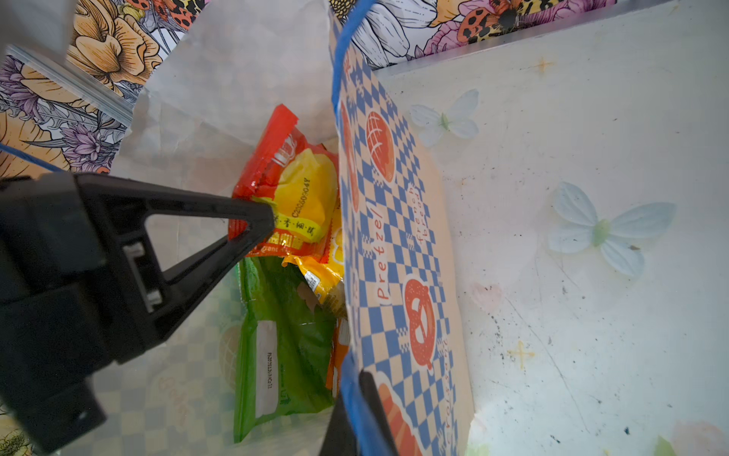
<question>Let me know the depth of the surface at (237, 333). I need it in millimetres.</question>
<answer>222 mm</answer>
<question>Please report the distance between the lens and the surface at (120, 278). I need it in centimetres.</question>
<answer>9.3 cm</answer>
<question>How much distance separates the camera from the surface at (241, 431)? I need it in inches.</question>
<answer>7.3 in</answer>
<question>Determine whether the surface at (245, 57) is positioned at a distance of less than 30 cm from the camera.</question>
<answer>yes</answer>
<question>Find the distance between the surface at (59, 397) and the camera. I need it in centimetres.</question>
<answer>7.1 cm</answer>
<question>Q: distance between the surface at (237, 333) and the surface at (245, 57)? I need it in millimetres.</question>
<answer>201 mm</answer>
